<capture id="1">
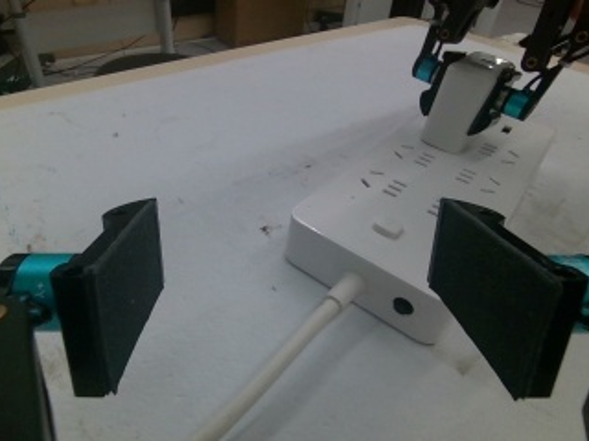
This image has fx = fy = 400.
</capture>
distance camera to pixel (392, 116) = 0.36 m.
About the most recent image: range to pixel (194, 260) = 0.21 m.
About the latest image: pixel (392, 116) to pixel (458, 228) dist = 0.28 m.
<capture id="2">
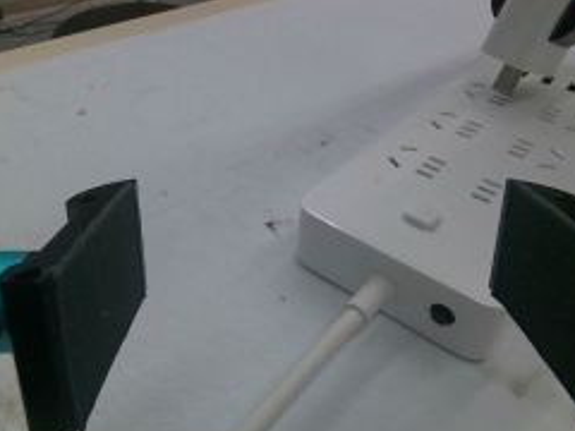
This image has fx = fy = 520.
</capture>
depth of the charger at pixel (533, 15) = 0.25 m.
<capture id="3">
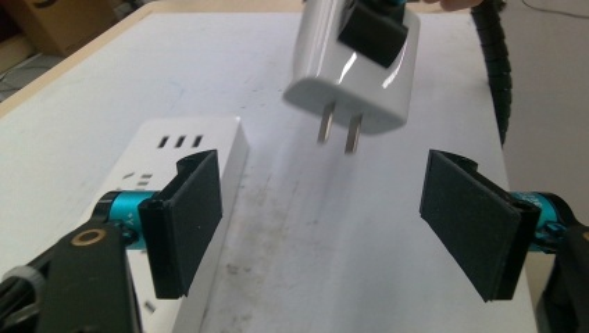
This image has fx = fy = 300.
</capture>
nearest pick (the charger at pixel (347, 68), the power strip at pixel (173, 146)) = The charger.
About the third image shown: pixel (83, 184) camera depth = 0.25 m.
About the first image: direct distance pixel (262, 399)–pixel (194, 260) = 0.08 m.
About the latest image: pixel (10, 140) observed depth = 0.31 m.
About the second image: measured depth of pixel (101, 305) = 0.08 m.
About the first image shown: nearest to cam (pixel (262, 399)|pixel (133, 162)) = Pixel (262, 399).
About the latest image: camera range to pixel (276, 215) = 0.21 m.
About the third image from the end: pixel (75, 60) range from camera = 2.09 m.
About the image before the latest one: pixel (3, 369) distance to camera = 0.18 m.
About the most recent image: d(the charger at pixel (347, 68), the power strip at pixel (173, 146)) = 0.17 m.
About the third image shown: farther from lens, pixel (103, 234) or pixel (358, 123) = Pixel (358, 123).
